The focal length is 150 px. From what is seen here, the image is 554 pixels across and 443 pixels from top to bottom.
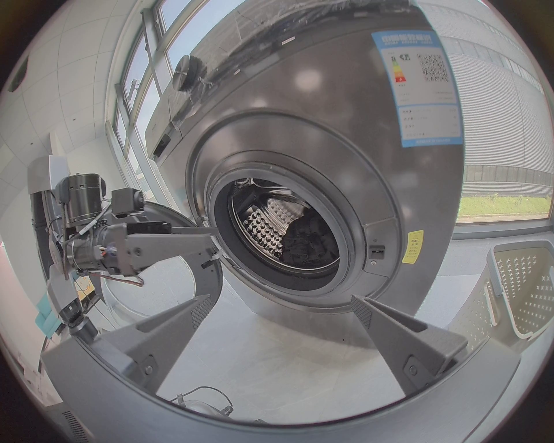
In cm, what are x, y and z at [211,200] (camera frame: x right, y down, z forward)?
(-13.7, -4.3, 29.5)

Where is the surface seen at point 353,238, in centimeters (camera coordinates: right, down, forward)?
(10.3, 2.3, 19.0)

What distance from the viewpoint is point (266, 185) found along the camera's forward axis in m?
0.58

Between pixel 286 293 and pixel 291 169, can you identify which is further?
pixel 286 293

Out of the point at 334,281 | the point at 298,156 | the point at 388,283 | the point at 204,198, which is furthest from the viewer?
the point at 204,198

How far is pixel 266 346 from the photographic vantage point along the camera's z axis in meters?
0.49

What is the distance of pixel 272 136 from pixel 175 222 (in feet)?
1.00

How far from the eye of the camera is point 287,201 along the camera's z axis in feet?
1.85

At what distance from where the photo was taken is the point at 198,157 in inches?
9.39

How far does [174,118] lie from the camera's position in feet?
0.64

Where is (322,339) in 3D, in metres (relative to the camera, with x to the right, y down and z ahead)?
(0.167, 0.437, 0.453)

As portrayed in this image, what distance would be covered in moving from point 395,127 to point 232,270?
1.599 ft

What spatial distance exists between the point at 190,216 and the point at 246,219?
237 mm

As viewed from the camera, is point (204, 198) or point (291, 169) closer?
point (291, 169)

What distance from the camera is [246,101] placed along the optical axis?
0.469ft

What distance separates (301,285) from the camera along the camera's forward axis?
351mm

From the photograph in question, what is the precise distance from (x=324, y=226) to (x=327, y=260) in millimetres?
91

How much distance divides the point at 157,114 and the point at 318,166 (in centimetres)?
35.1

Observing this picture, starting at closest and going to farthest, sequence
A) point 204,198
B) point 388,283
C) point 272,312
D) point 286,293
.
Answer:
point 388,283 < point 204,198 < point 286,293 < point 272,312

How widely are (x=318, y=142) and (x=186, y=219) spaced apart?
0.35 m

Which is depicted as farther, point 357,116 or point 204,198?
point 204,198

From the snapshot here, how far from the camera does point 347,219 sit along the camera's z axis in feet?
0.59

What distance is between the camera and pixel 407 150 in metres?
0.10
